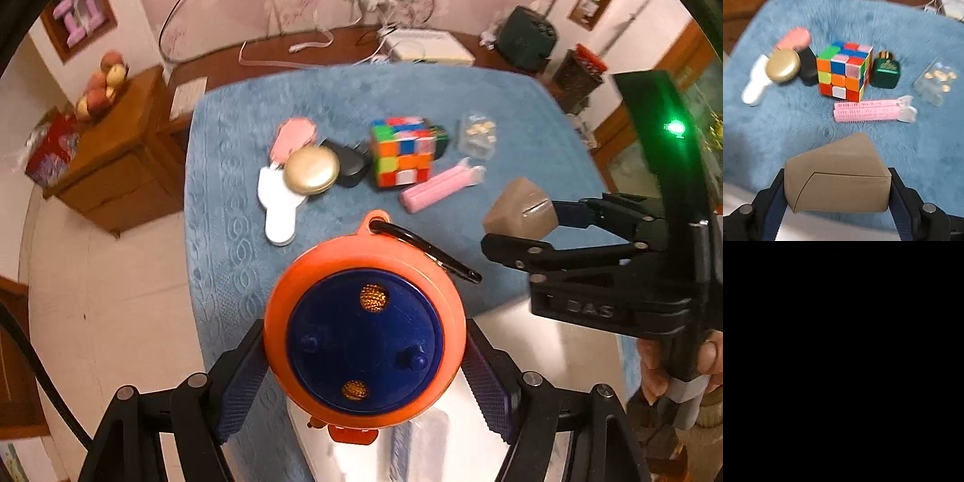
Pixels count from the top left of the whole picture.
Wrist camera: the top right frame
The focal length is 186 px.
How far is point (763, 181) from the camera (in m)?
0.23
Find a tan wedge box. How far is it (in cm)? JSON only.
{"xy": [838, 179], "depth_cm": 9.6}
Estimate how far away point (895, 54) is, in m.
0.27
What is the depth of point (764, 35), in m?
0.31
